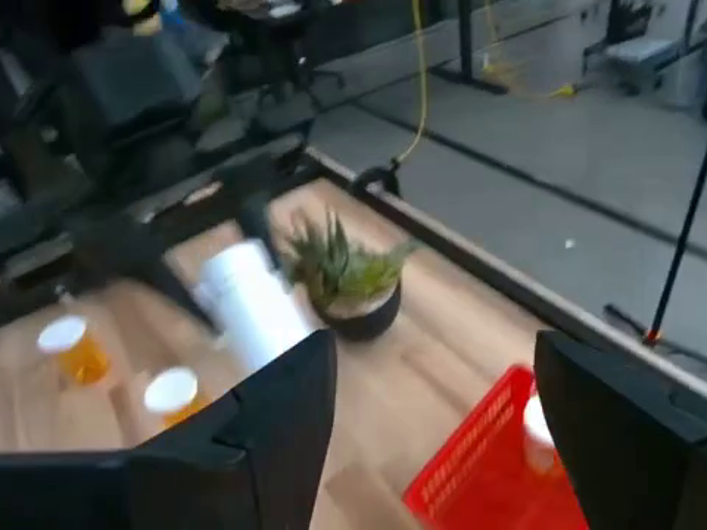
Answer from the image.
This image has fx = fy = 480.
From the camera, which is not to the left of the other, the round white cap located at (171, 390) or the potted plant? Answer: The potted plant
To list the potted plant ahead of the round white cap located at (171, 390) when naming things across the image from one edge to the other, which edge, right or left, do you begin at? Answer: Right
